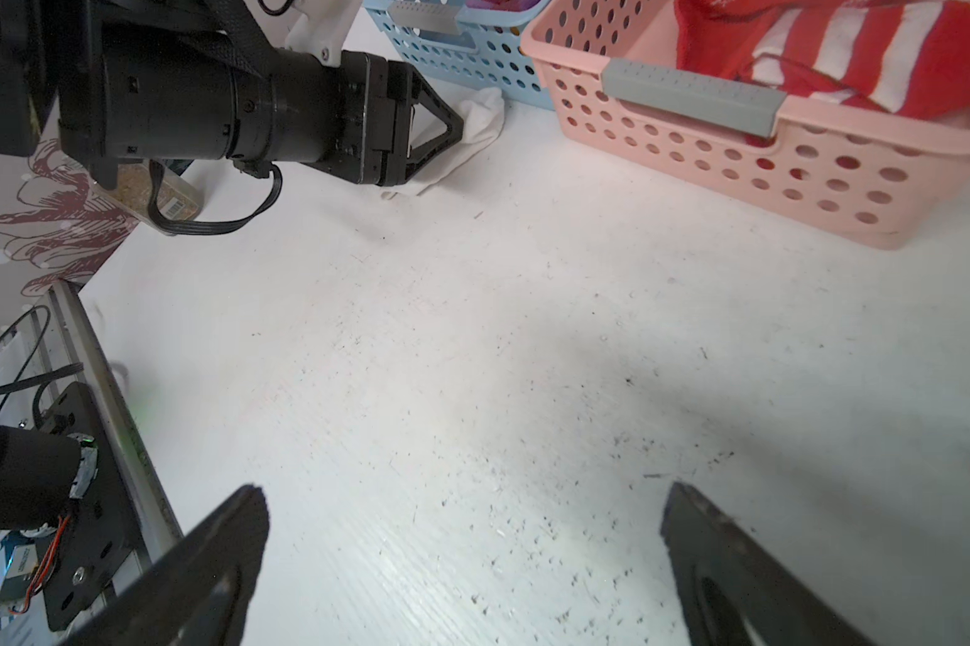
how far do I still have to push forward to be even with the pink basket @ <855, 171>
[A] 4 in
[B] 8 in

A

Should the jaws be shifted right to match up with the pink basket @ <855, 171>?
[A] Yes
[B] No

A

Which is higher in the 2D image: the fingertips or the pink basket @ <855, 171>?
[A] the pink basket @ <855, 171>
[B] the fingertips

A

